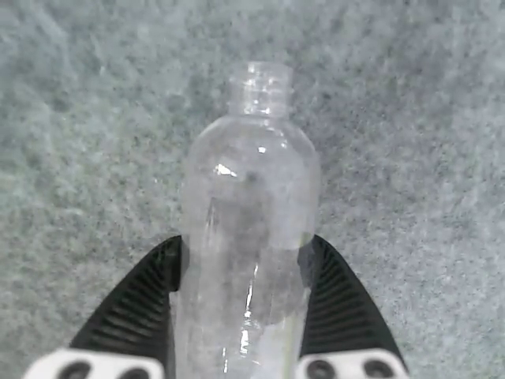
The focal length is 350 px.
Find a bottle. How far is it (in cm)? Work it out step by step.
Pixel: (253, 173)
Edges: (182, 217), (314, 225)
Apparent size = sqrt((314 - 182)^2 + (225 - 217)^2) = 132 px
True size: about 5.2 cm
Depth = focal length * true size / apparent size = 350 * 5.2 / 132 = 13.8 cm
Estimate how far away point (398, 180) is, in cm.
14.7
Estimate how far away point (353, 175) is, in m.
0.144
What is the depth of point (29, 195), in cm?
12.8
